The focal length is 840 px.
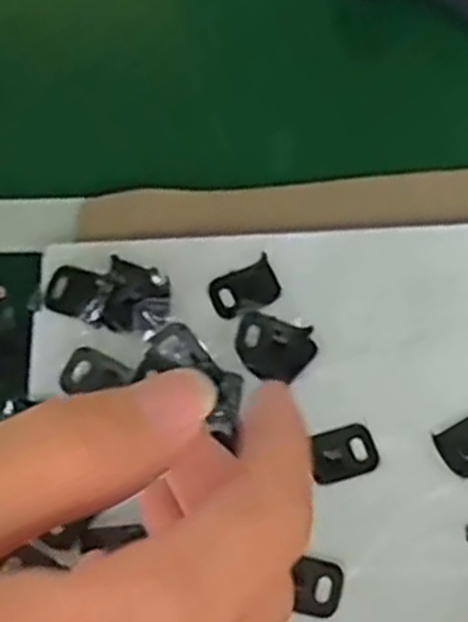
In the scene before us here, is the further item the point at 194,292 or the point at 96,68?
the point at 96,68

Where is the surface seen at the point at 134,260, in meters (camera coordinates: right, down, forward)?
(-0.059, -0.029, 0.507)

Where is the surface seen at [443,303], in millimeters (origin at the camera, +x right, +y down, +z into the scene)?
(123, -4, 490)

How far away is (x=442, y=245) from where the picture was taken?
19.79 inches

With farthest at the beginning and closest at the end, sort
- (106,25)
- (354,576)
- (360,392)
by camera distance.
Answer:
1. (106,25)
2. (360,392)
3. (354,576)

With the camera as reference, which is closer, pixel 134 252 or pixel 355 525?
pixel 355 525

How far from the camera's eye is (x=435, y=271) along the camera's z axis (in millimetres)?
497

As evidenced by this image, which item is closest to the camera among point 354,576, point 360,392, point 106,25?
point 354,576

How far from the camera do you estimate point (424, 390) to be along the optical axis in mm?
467

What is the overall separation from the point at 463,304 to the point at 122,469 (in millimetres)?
388

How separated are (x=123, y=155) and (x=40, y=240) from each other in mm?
572

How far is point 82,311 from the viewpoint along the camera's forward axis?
49.2 cm

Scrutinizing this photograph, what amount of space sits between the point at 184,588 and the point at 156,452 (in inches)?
1.04

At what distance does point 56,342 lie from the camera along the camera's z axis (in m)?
0.487

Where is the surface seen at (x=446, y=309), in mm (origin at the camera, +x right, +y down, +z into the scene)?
(124, -1, 490)

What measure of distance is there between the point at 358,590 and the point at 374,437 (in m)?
0.085

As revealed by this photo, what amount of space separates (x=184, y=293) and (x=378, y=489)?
162mm

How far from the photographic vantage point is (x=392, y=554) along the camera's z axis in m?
0.422

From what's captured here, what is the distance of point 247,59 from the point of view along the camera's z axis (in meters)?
0.966

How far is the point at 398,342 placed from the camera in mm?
480

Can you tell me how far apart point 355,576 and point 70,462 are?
318 mm

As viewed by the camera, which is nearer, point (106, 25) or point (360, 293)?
point (360, 293)

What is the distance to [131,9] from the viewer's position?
972 mm
